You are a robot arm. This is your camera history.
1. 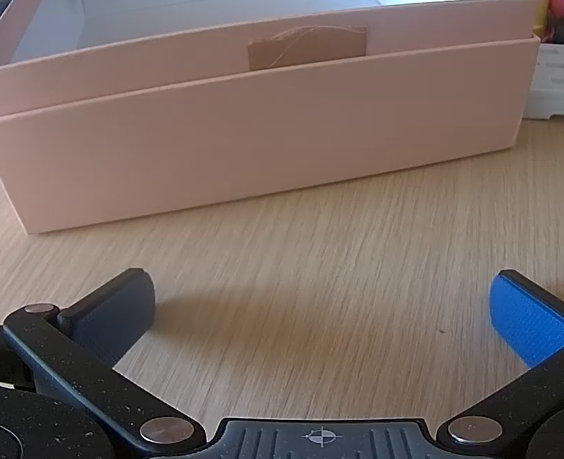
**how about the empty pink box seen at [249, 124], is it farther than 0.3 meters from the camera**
no

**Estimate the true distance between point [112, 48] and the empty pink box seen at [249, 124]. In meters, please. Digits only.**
0.050

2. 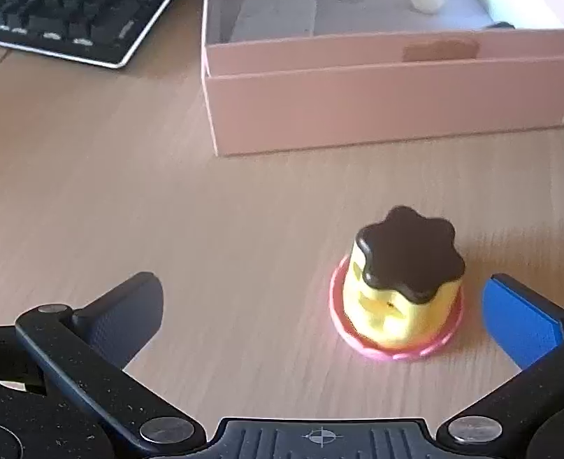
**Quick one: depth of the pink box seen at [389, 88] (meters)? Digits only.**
0.233

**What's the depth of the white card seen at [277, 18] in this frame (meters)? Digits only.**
0.301

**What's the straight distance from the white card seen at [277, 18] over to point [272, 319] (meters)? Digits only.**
0.187

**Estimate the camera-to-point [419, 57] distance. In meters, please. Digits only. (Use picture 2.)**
0.220

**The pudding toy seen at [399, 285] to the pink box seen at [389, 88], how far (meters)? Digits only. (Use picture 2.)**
0.105

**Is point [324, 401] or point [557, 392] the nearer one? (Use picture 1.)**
point [557, 392]

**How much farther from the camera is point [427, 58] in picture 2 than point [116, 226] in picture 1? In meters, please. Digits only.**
0.039

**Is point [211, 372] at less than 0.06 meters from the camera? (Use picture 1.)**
no

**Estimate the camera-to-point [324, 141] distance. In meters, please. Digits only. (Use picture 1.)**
0.176

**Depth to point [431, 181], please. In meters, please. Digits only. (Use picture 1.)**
0.191

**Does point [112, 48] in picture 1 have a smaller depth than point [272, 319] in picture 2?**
yes

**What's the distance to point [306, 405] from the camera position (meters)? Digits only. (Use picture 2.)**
0.191

